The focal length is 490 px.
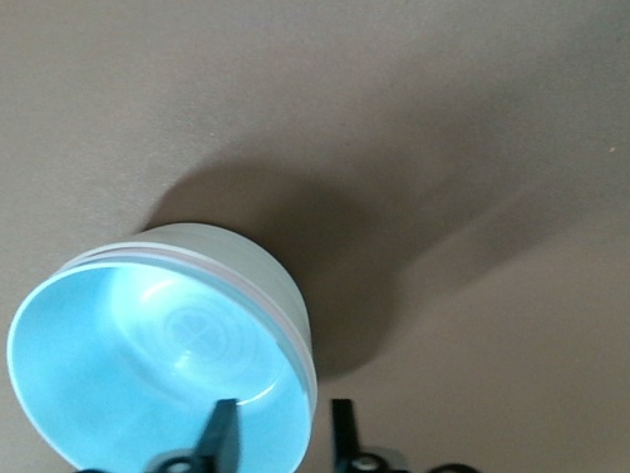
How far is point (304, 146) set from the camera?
0.660 feet

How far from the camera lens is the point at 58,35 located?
0.200 m

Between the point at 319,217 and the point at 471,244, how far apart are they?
6.6cm

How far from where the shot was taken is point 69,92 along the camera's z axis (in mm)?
209

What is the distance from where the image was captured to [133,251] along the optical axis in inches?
6.54

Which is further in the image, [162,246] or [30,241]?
[30,241]

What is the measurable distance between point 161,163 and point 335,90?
3.31 inches

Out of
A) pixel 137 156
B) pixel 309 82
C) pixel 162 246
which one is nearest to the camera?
pixel 162 246

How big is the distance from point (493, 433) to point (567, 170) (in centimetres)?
14.1

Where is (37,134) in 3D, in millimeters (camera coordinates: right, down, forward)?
(-126, -46, 221)

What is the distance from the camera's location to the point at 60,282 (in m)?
0.177

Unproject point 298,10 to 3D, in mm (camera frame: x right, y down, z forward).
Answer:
(-6, -83, 180)

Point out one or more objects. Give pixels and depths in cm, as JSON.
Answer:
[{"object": "pink bowl", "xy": [247, 286], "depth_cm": 17.0}, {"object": "white bowl", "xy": [257, 260], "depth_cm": 20.1}]

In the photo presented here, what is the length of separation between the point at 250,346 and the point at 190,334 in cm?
2.9

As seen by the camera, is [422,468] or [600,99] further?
[422,468]

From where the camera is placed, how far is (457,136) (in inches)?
7.44

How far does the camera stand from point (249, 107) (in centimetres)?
19.9

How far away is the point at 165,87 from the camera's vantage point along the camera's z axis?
201mm
